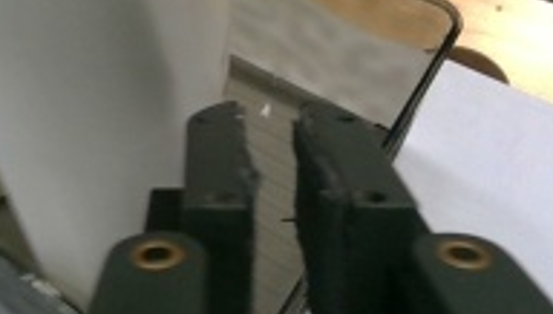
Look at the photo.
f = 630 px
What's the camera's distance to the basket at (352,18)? around 245 millimetres
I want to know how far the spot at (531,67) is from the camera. around 336 millimetres
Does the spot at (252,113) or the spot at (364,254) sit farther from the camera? the spot at (252,113)
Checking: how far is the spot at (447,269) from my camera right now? around 70 millimetres
